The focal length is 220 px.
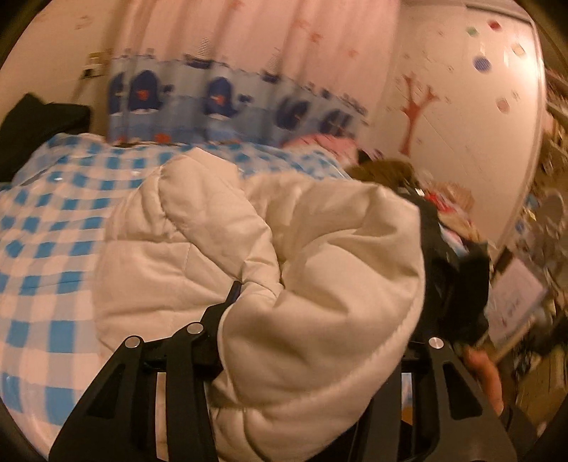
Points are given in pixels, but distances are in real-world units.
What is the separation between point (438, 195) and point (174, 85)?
164.8 cm

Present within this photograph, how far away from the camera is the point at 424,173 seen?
1304mm

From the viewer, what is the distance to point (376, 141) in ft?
5.358

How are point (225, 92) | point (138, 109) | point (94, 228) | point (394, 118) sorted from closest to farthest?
point (94, 228) → point (138, 109) → point (225, 92) → point (394, 118)

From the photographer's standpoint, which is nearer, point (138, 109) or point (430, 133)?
point (138, 109)

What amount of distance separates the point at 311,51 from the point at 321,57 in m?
0.085

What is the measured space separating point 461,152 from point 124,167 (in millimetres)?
1860

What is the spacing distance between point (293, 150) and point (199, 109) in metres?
0.524

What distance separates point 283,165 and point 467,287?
0.855 metres

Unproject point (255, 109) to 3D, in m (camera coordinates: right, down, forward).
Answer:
(-0.140, -0.667, 1.051)

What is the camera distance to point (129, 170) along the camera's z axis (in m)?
0.619

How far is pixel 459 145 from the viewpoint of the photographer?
3.419 feet

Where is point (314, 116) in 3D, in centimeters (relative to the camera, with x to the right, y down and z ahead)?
(21.5, -76.0, 129.0)

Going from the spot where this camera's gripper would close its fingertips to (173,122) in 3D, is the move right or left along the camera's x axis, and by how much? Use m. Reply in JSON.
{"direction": "left", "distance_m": 0.531}

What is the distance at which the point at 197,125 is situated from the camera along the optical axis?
0.955 meters

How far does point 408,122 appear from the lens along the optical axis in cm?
134.6

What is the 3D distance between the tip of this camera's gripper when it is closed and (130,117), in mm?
1096

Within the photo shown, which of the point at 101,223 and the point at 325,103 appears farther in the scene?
the point at 325,103

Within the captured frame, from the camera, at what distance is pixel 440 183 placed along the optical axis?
1203mm

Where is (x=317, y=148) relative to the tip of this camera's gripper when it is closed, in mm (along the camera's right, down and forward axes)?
(221, -558, 1151)

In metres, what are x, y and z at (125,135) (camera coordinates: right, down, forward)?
(-0.734, -0.460, 0.771)

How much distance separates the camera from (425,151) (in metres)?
1.298

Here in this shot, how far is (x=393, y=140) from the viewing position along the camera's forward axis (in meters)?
1.505

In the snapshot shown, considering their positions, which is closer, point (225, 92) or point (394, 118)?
point (225, 92)

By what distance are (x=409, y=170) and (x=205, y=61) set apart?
4.677 ft

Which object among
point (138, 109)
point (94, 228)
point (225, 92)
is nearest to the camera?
point (94, 228)
